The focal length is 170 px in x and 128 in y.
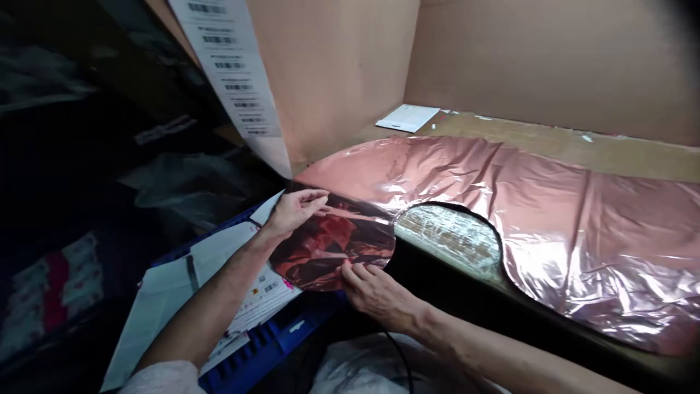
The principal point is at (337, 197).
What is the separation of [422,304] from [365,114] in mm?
637

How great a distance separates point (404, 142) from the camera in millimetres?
492

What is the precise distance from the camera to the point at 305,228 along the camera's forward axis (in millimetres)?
402

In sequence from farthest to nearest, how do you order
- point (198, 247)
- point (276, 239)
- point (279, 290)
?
point (198, 247)
point (279, 290)
point (276, 239)

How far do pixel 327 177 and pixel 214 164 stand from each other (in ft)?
2.170

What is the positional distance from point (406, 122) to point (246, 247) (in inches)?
24.79

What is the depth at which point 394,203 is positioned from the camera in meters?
0.360

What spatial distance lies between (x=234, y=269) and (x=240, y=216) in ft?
1.102

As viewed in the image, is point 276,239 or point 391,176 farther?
point 391,176

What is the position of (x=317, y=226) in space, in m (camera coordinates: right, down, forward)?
(-0.048, 0.089, 0.405)

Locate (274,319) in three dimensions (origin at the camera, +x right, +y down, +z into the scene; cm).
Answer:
(-12.2, 31.2, 33.5)

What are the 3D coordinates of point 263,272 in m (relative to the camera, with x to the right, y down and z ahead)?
(-0.145, 0.191, 0.337)

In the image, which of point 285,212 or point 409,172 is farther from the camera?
point 409,172

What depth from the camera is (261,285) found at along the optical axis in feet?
1.041

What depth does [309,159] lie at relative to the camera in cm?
51.1

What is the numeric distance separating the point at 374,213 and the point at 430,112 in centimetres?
54.8

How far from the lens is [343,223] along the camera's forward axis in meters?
0.413

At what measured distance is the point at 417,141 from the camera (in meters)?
0.485

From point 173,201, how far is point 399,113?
888mm

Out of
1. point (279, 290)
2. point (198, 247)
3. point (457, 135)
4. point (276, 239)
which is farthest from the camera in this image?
point (457, 135)

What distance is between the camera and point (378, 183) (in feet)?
1.316

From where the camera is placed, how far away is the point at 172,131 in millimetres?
1467
